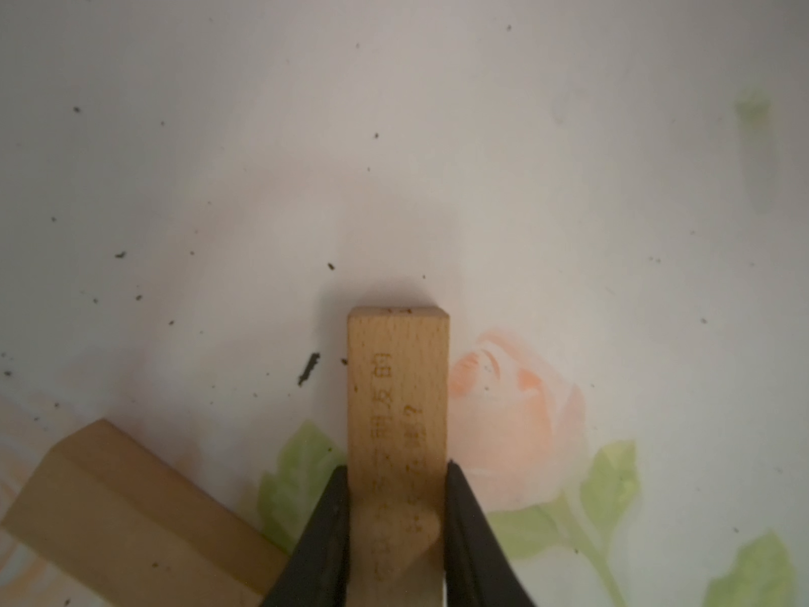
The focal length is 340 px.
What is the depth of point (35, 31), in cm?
8.7
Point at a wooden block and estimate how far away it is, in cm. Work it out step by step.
Location: (395, 338)
Edge pixels: (347, 457), (446, 457)
Apparent span = 446 - 347 = 99 px
Real span ≈ 2.4 cm
Distance = focal length * real span / apparent span = 340 * 2.4 / 99 = 8.2 cm
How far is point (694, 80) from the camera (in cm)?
9.1
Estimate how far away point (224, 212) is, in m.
0.091
